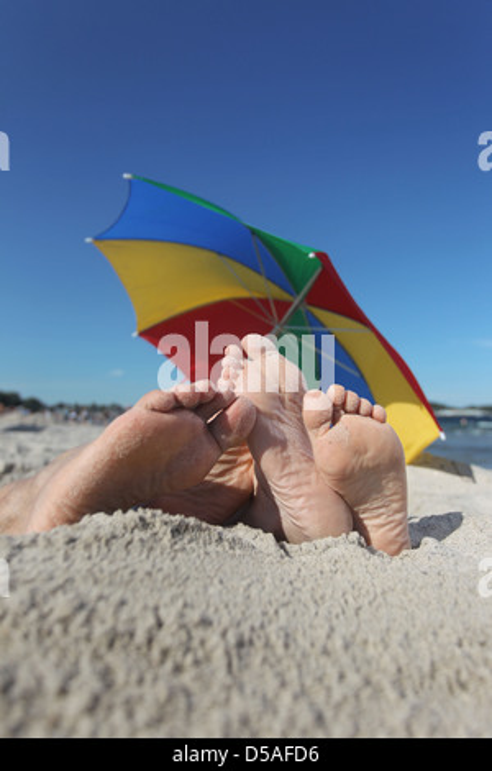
**Along the viewing direction, how far away is the colorful beach umbrella? Round it.**
about 2.2 metres

**Seen from the camera, which is farther off, the point at (241, 465) or the point at (143, 248)?**
the point at (143, 248)

**Give me the range from the camera to the point at (177, 332). Round it.**
about 2.2 metres

**Depth reading at the point at (140, 632)? Round it.**
about 0.6 metres

